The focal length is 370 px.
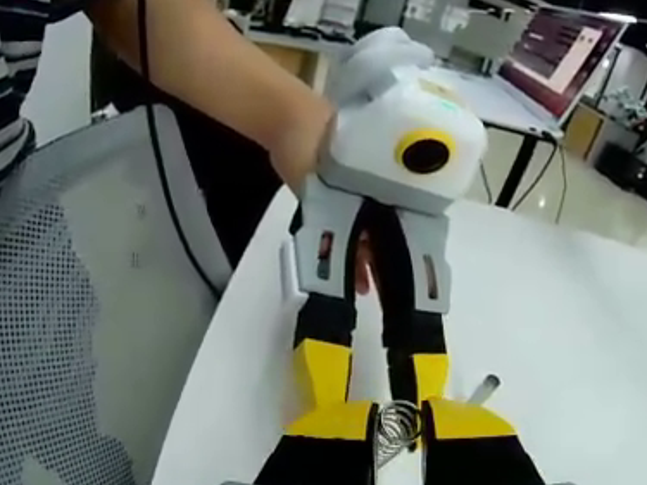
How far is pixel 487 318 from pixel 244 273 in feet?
0.842

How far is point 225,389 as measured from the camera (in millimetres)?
254

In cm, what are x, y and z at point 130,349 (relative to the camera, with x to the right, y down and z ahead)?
(-14.4, 7.6, 23.4)

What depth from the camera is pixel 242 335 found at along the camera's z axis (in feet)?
0.976

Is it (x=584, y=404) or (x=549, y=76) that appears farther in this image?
(x=549, y=76)

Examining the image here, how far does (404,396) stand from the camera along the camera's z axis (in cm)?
15.6

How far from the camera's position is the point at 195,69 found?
23.9 centimetres

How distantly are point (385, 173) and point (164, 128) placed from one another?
195 mm

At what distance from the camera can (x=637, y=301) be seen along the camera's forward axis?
41.6 cm

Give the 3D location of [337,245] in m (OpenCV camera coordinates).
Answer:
(0.007, 0.002, 0.176)

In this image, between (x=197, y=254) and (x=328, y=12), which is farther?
(x=328, y=12)

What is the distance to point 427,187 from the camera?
0.589ft

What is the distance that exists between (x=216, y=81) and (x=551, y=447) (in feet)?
1.292

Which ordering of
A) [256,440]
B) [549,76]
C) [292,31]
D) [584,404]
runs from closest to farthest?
1. [256,440]
2. [584,404]
3. [549,76]
4. [292,31]

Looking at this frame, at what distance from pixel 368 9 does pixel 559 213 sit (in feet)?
13.669

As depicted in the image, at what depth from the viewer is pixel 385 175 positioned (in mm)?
175

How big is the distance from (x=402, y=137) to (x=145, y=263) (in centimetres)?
21.1

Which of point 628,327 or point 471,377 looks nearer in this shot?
point 471,377

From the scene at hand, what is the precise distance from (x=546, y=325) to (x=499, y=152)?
3.212 m

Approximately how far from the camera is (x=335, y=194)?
18.8cm

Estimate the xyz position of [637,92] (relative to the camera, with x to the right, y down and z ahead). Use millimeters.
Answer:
(4851, -2481, 3850)

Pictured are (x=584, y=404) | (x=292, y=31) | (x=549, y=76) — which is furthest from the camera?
(x=292, y=31)

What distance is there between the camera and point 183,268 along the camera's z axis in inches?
11.82
